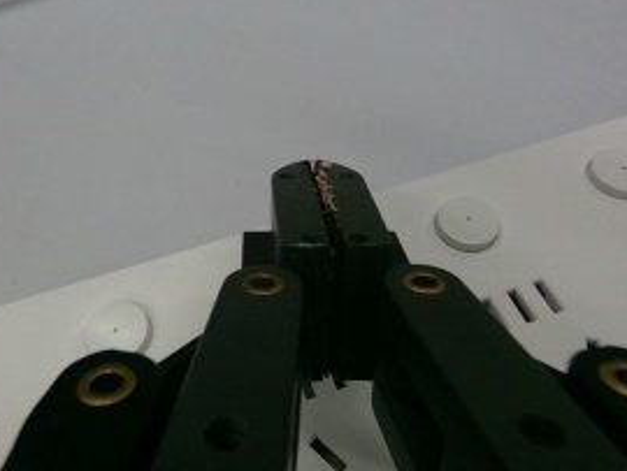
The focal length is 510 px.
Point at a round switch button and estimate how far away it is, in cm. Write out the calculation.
Pixel: (467, 223)
Edge pixels: (435, 225), (500, 225)
Size in the image = 500 − 435 = 65 px
True size ≈ 1.5 cm
Distance = focal length × true size / size in the image = 510 × 1.5 / 65 = 11.8 cm
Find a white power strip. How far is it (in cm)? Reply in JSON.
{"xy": [595, 230], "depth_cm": 11.6}
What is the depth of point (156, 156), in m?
0.19
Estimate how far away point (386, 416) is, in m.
0.07
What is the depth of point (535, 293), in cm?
10.8
